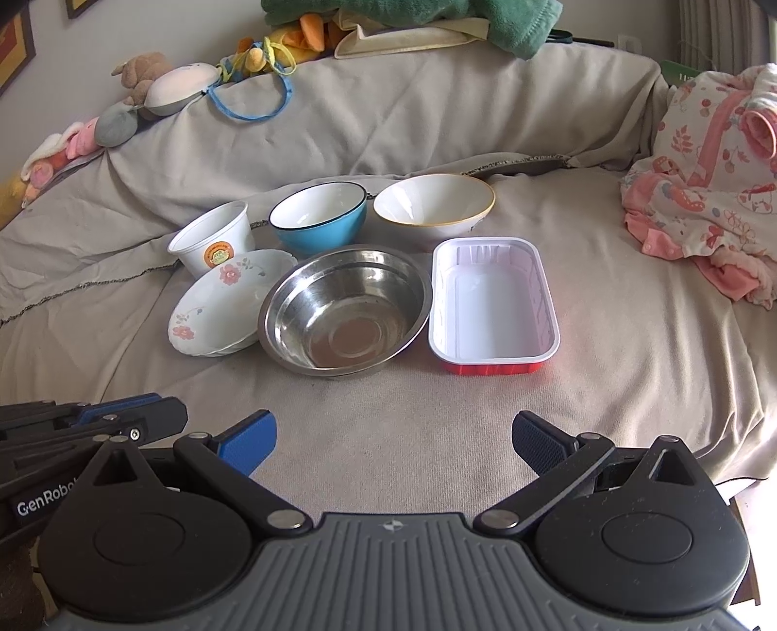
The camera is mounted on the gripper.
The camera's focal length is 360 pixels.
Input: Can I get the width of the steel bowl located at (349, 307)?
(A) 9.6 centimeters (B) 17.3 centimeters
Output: (B)
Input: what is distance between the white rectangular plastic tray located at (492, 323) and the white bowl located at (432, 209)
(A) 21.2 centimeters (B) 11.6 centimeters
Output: (A)
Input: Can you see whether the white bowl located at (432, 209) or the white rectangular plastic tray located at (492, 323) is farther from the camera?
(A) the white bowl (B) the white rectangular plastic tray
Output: (A)
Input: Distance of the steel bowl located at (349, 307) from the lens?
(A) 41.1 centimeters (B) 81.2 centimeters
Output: (A)
